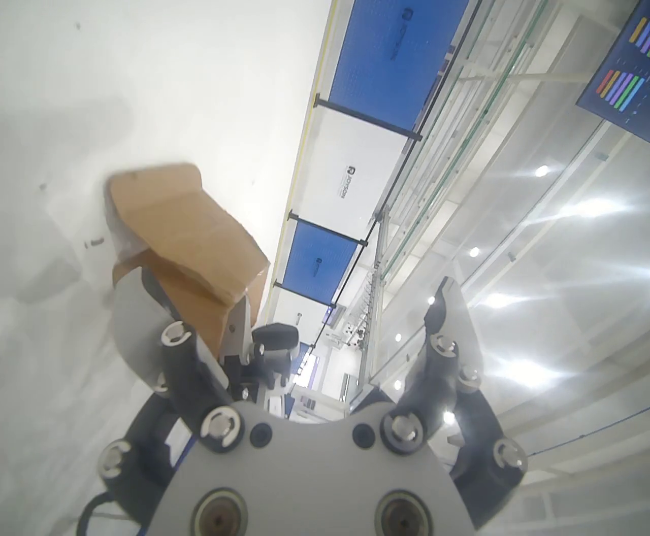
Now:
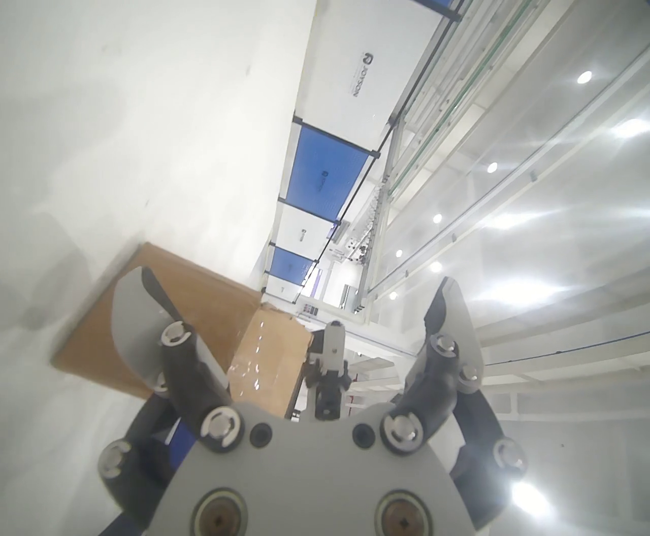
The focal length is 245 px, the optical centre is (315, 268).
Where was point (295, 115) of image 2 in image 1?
[292, 213]
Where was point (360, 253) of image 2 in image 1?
[358, 337]
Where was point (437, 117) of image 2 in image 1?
[417, 212]
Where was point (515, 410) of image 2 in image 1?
[551, 514]
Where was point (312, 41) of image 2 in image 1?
[307, 158]
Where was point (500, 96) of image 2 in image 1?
[469, 193]
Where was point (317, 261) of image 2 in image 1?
[313, 346]
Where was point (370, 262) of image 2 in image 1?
[369, 346]
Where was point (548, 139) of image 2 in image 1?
[518, 222]
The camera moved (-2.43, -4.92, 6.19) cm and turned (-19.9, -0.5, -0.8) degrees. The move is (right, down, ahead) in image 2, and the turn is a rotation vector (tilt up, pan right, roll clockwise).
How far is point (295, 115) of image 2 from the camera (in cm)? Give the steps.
Match in image 1: (292, 213)
Lens distortion: small
Without the rotation = (292, 213) rotated by (19.9, 0.5, 0.8) degrees = (292, 111)
Shift in y = 111 - 115 = -4 px, too small to triangulate
Depth ≈ 307.1 cm
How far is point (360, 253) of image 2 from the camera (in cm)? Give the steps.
Match in image 1: (358, 337)
Lens distortion: small
Without the rotation = (358, 337) rotated by (19.9, 0.5, 0.8) degrees = (358, 251)
Shift in x = 358 - 360 = -2 px, too small to triangulate
Depth ≈ 732.5 cm
